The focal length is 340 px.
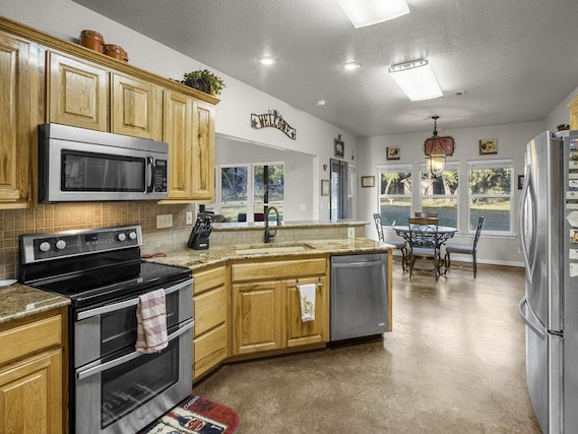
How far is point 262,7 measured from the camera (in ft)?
8.05

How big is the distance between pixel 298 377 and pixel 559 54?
12.4 feet

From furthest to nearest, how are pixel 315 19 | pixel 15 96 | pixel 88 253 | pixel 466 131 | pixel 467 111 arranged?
1. pixel 466 131
2. pixel 467 111
3. pixel 315 19
4. pixel 88 253
5. pixel 15 96

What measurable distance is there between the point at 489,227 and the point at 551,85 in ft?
10.7

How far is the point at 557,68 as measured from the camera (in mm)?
3644

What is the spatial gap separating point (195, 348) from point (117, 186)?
1199 mm

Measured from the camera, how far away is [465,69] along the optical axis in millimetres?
3665

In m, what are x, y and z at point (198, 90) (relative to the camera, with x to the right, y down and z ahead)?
(-0.73, -1.01, 2.74)

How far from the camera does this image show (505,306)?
4.24 m

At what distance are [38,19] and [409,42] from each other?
279 centimetres

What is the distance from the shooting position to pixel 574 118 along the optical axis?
2.85 meters

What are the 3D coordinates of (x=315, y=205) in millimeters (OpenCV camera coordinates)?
(454, -192, 5927)

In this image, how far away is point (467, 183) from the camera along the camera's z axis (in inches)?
271

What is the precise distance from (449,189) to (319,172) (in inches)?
117

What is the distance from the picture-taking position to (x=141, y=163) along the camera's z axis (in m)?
2.25

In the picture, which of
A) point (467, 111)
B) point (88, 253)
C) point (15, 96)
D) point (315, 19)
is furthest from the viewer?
point (467, 111)

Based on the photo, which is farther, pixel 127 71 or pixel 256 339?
pixel 256 339

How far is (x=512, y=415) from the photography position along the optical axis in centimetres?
214

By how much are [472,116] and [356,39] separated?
3.85m

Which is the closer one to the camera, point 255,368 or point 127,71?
point 127,71

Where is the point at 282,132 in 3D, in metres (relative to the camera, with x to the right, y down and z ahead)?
(-0.09, -1.20, 4.86)

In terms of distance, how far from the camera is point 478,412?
217 centimetres
